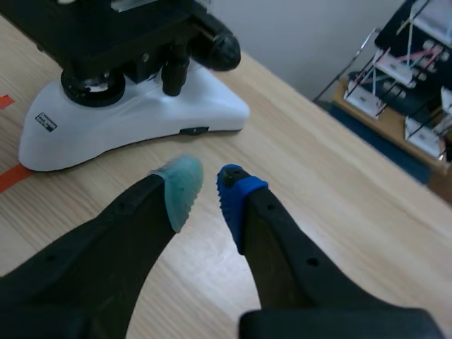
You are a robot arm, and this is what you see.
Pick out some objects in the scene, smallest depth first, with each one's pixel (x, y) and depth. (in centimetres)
1. red tape: [18, 173]; 30.6 cm
2. red tape: [6, 101]; 34.6 cm

